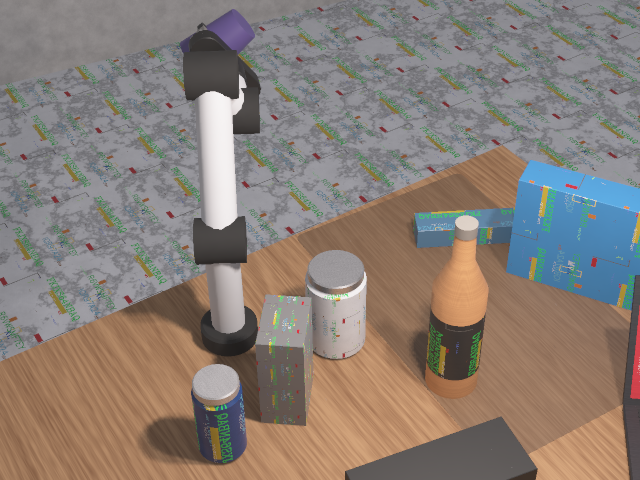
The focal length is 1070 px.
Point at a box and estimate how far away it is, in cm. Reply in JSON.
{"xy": [285, 359], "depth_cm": 141.7}
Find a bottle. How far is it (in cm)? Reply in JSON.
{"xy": [457, 317], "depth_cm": 142.9}
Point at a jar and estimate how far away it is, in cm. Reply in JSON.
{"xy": [219, 413], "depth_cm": 138.4}
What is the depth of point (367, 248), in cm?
178.5
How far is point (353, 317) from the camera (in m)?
1.546
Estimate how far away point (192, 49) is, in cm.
158.8
